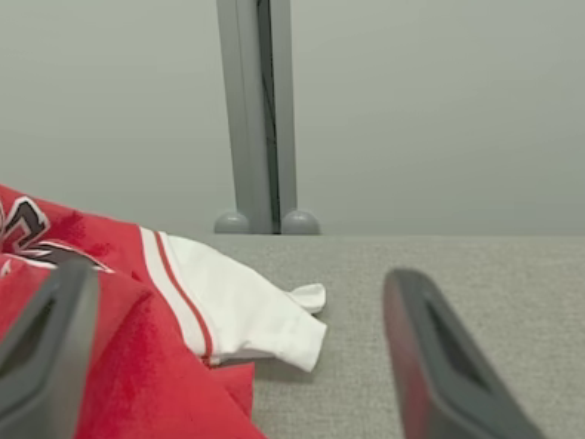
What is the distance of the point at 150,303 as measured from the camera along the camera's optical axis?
0.843 feet

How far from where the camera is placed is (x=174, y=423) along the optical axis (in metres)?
0.236

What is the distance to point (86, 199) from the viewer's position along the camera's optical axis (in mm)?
757

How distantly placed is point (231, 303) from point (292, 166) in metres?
0.422

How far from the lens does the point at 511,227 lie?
28.49 inches

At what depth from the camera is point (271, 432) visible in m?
0.275

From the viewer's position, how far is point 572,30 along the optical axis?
63.7 cm

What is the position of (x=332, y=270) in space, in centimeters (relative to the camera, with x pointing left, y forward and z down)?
(-2.2, 39.7, 2.7)

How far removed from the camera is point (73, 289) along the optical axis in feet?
0.313

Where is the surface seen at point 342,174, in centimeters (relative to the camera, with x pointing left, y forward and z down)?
(-4.9, 72.0, -4.5)

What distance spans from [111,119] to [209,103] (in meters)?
0.102

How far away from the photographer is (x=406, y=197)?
0.723m

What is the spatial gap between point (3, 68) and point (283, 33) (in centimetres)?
27.9

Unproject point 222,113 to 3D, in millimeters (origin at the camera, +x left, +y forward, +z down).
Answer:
(68, 703, -103)

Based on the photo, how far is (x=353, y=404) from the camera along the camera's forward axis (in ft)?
0.946
